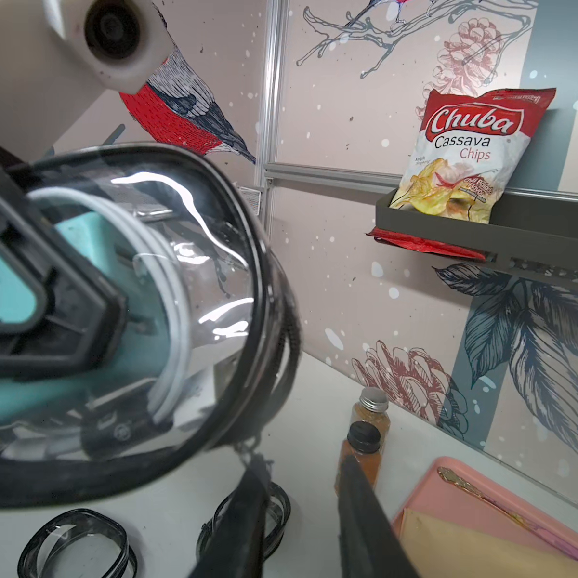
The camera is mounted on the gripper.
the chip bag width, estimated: 15.9 cm
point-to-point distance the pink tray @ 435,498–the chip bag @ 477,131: 50.9 cm
